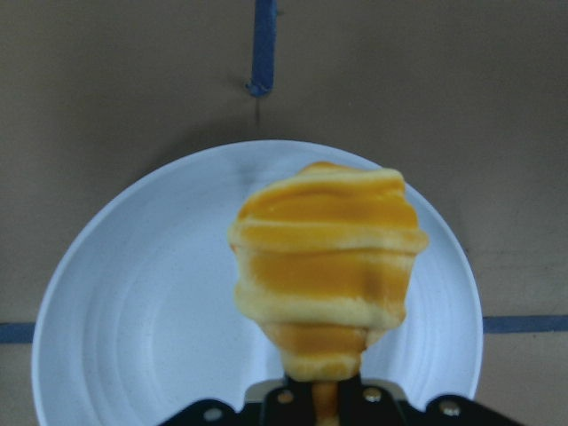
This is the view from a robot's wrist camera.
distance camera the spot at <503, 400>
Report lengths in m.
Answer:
0.240
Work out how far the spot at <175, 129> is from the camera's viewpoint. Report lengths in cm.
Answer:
18.9
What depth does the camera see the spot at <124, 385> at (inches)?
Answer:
7.7
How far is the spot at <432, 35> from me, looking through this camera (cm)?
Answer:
20.1
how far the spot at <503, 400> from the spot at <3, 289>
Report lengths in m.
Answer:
0.272
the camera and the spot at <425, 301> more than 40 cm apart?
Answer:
nope
